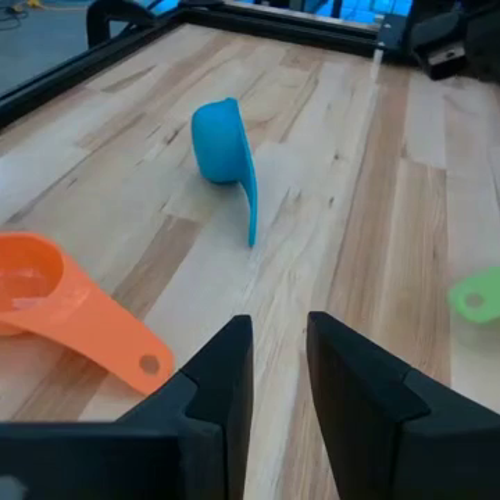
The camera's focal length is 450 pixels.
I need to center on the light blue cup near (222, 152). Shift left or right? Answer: left
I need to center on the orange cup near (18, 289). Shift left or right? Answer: left
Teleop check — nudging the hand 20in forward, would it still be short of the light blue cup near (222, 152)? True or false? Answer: false
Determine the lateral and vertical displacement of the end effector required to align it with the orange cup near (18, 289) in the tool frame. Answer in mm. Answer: left by 138; down by 53
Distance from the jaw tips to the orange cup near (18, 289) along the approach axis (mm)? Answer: 141
